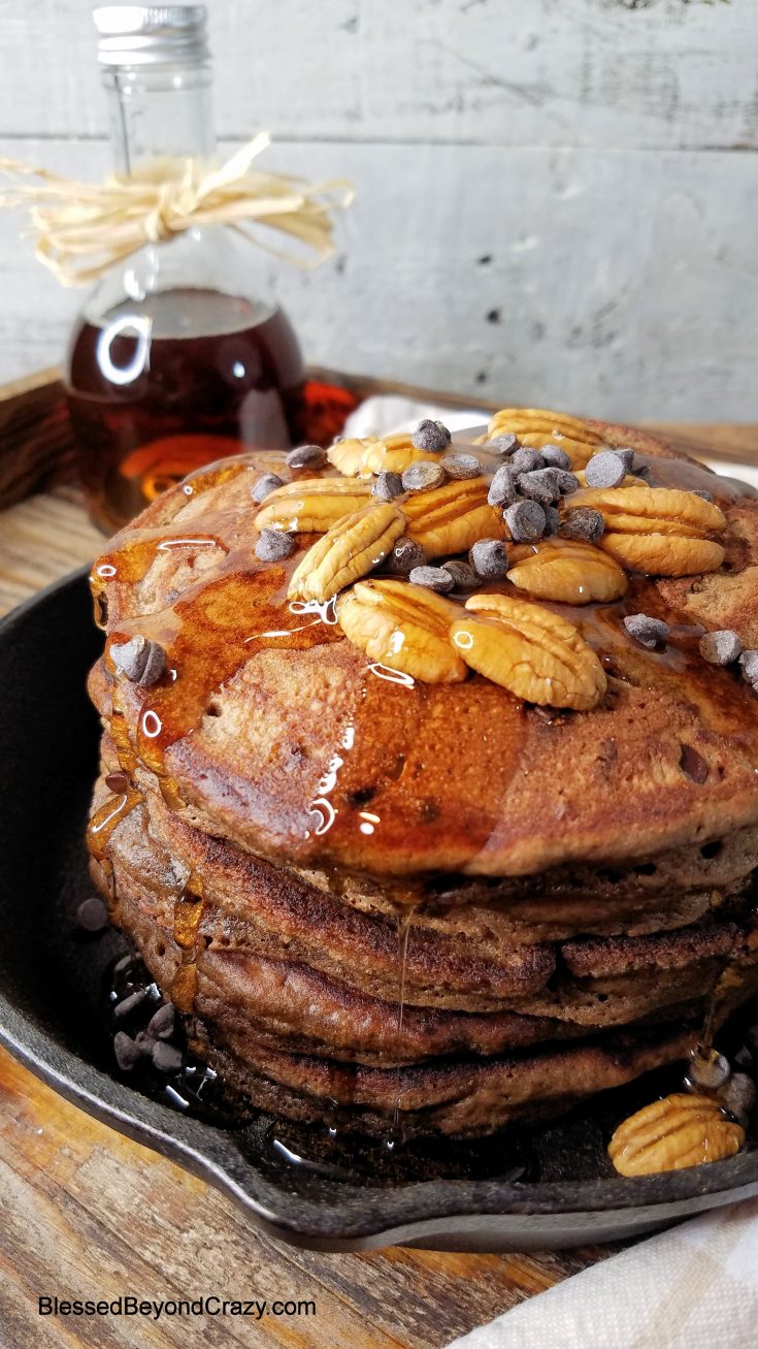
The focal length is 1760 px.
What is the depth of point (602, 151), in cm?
60.5
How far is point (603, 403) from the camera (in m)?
0.671
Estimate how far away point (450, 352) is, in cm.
67.0
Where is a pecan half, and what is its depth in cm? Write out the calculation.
Position in the image: (529, 651)
Endpoints: (459, 618), (603, 694)
Apparent size = √((603 − 459)² + (694 − 618)²) = 163 px
Real size ≈ 3.0 cm
Depth = focal length × real size ÷ apparent size = 1760 × 3.0 ÷ 163 = 32.4 cm
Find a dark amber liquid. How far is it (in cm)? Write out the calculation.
Position in the image: (176, 392)
Endpoints: (79, 447), (293, 333)
Apparent size = √((293 − 79)² + (447 − 333)²) = 242 px
Real size ≈ 7.0 cm
Depth = focal length × real size ÷ apparent size = 1760 × 7.0 ÷ 242 = 50.9 cm
